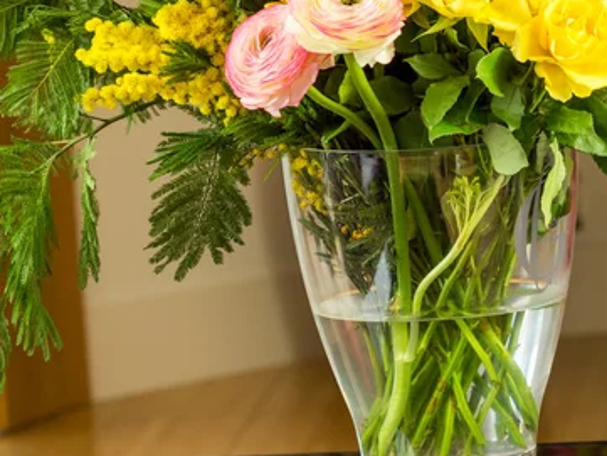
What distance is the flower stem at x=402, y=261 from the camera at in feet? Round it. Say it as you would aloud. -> five feet
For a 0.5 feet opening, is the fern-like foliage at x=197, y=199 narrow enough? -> yes
